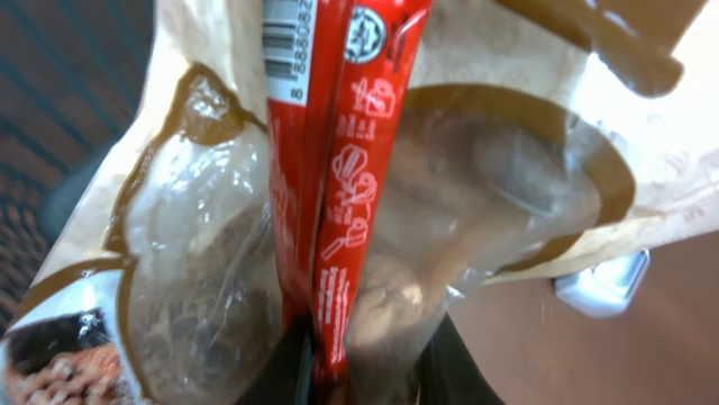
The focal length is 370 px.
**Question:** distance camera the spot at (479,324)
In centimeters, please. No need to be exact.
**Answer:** 56cm.

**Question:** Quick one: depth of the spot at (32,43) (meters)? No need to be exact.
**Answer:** 0.31m.

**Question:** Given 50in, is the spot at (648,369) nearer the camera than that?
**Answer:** Yep.

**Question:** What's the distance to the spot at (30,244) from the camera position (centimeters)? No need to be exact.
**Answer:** 38cm.

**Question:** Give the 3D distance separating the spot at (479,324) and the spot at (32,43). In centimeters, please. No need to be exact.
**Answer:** 61cm.

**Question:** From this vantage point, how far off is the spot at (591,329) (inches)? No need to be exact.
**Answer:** 24in.

